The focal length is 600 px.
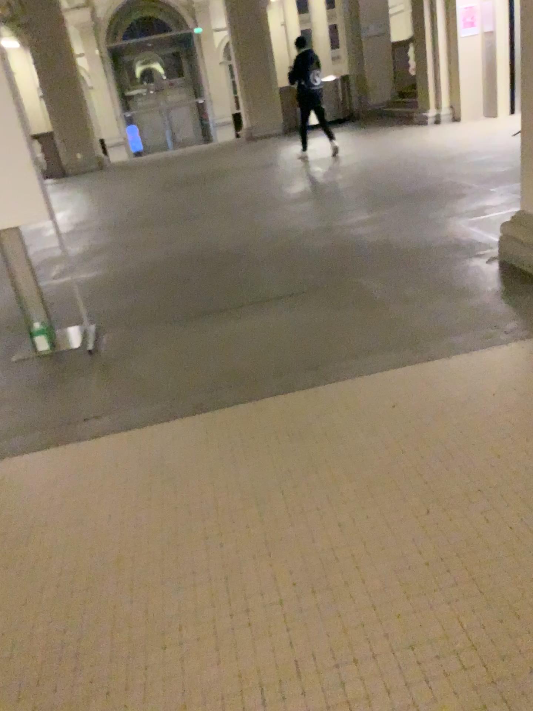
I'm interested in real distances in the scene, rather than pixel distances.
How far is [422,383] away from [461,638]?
1197mm

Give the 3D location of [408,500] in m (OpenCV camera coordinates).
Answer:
(0.43, 0.46, 1.80)

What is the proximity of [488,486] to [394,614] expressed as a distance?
21.6 inches

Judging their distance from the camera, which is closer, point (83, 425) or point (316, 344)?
point (83, 425)

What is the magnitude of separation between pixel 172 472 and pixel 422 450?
2.89ft

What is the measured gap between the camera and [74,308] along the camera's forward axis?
4199 millimetres

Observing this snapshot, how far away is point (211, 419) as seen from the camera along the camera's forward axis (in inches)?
96.8

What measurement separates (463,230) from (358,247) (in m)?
0.77

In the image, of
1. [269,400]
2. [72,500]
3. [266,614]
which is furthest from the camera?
[269,400]

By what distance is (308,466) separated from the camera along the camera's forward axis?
2041 mm

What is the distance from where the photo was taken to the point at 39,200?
328cm

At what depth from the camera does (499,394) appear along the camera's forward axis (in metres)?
2.22

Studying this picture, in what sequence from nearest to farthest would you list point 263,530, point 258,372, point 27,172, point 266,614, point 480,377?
point 266,614 → point 263,530 → point 480,377 → point 258,372 → point 27,172

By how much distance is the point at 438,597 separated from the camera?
1.47 meters

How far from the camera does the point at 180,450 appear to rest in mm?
2277

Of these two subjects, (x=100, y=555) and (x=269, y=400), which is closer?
(x=100, y=555)

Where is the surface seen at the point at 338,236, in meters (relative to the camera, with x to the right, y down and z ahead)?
(0.58, -0.88, 4.71)

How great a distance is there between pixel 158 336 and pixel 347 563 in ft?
6.95

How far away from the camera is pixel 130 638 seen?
4.94ft

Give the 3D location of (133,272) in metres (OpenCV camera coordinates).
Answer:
(-1.05, -0.60, 4.74)

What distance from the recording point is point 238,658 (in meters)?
1.40

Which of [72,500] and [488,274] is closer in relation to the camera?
[72,500]

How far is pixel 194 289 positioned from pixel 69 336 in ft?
3.06
